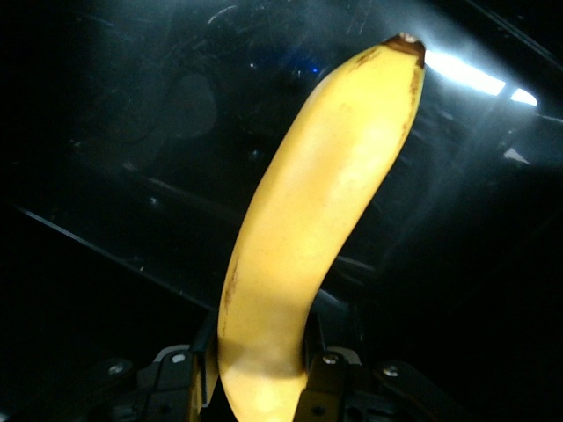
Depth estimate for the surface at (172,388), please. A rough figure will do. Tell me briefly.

10 centimeters or so.

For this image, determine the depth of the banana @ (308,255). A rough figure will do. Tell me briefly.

I'd estimate 12 centimeters.

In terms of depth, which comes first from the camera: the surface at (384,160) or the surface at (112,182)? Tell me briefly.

That would be the surface at (384,160).

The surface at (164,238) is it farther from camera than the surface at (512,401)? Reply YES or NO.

YES

